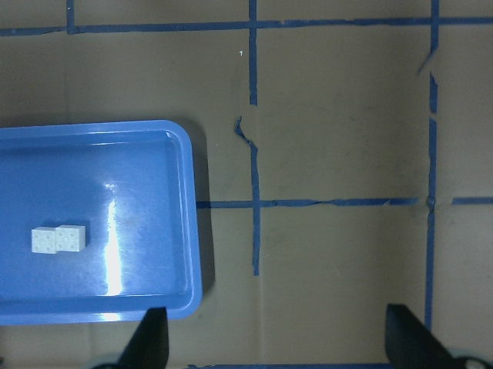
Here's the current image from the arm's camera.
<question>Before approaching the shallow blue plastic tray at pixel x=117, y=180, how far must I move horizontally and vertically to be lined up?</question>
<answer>193 mm to the left, 26 mm up</answer>
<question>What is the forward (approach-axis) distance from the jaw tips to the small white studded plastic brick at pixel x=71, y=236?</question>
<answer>318 mm</answer>
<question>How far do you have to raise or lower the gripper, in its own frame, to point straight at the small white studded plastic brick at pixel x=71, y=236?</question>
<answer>48 mm down</answer>
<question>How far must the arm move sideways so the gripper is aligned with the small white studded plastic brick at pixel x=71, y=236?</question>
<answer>251 mm to the left</answer>
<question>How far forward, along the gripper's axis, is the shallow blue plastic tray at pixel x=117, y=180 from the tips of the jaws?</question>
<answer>337 mm</answer>
